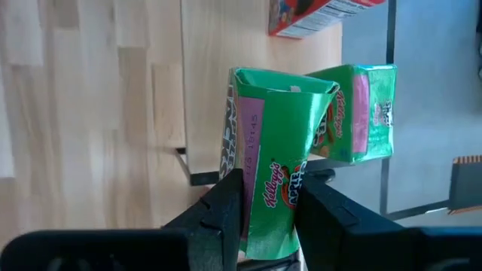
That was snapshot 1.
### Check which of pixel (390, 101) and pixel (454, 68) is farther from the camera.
Pixel (454, 68)

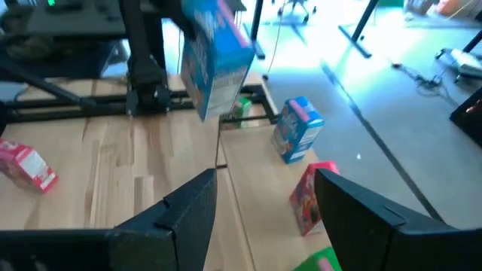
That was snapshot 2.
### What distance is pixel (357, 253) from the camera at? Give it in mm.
73 millimetres

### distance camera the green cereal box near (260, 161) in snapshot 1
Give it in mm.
86 millimetres

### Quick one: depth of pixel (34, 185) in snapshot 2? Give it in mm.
520 millimetres

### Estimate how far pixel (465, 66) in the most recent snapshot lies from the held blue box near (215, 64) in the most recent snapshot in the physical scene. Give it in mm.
3873 millimetres

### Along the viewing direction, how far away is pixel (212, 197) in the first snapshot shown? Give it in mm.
76 millimetres

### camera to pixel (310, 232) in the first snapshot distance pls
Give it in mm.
78 millimetres

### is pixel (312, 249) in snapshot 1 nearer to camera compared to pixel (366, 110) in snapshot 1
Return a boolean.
True

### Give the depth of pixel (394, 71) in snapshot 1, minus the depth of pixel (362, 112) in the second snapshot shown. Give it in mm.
-2038 millimetres

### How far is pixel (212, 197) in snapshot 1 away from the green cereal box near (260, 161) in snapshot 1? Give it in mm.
21 millimetres

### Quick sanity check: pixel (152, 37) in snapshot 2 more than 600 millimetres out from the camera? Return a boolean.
True

